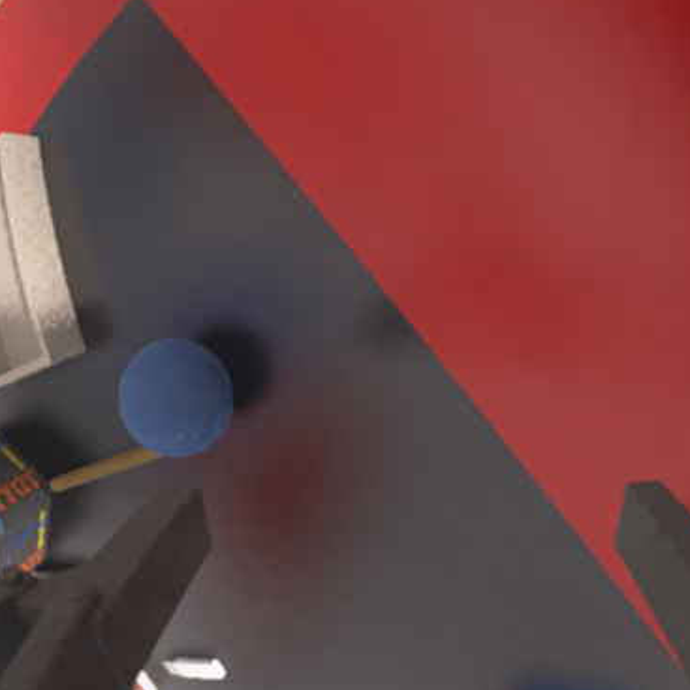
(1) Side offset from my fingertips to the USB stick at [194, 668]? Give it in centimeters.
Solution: left 14.4 centimeters
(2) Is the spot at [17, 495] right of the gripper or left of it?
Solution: left
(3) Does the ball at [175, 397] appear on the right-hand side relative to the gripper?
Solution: no
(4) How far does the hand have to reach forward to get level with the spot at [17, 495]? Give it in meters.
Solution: 0.104 meters
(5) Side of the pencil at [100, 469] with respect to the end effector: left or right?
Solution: left
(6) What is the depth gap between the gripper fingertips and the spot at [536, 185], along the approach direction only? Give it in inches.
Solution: 3.8 inches
